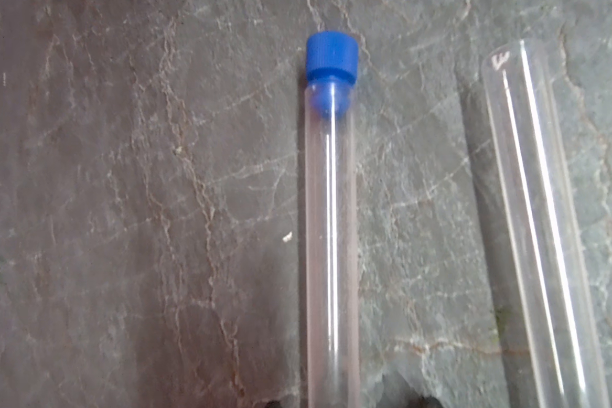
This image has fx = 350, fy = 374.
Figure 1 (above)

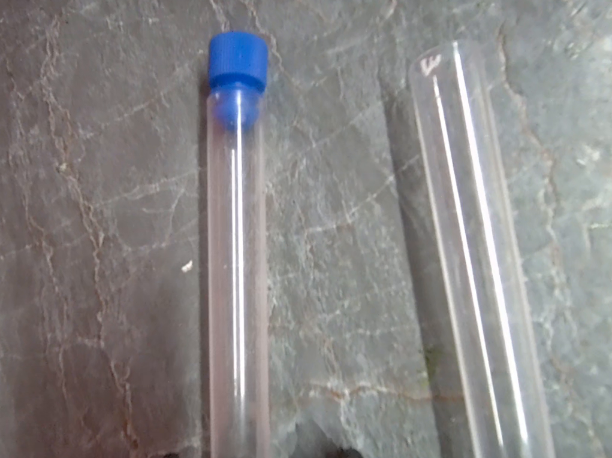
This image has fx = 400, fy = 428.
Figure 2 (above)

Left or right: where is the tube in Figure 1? right
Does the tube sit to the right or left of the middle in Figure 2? right
